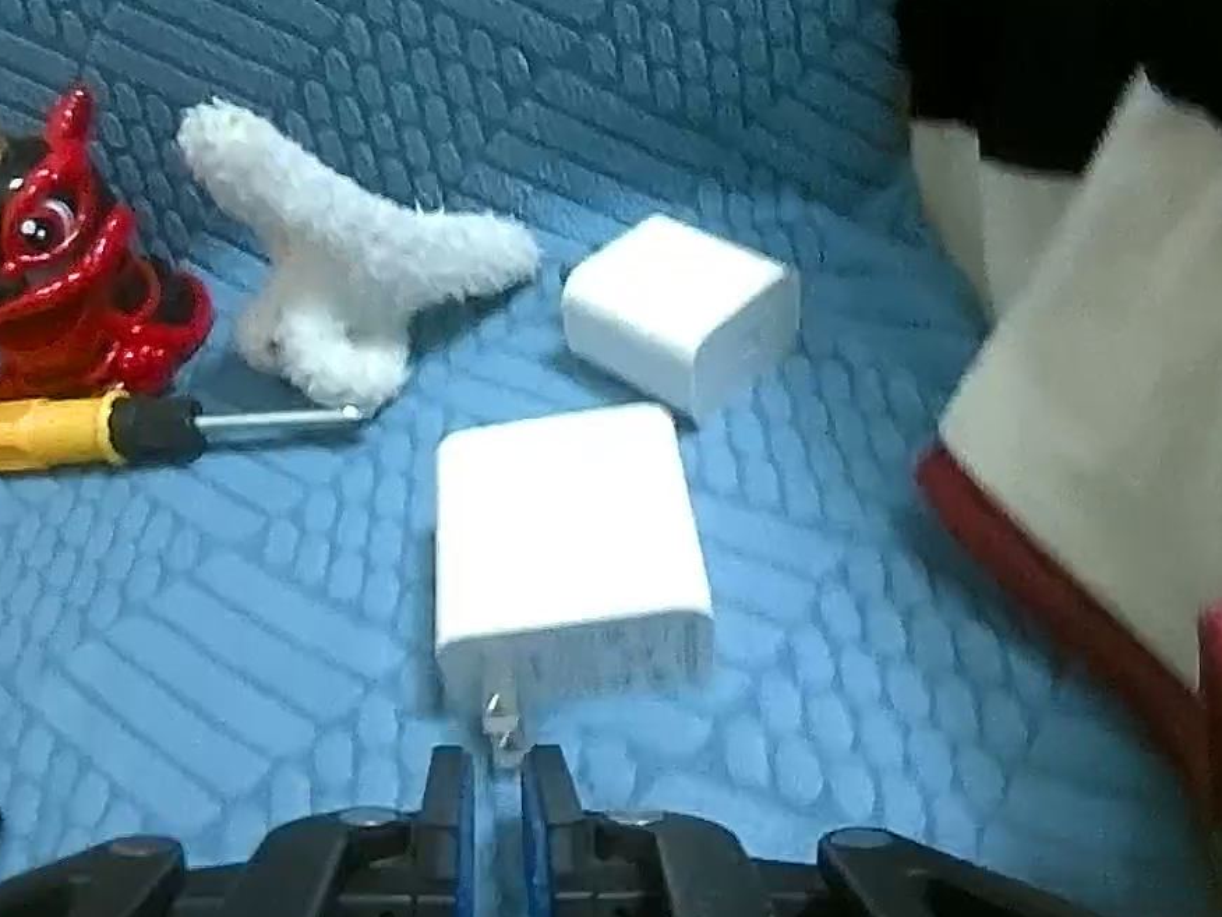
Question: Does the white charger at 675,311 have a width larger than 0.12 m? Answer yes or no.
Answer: no

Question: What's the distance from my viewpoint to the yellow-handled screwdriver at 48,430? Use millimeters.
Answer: Somewhere near 262 mm.

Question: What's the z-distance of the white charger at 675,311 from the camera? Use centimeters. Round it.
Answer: About 23 cm.

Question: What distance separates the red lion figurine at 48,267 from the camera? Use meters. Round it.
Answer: That's 0.25 m.

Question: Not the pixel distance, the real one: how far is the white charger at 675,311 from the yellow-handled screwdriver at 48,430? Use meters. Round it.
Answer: Around 0.17 m, point to point.

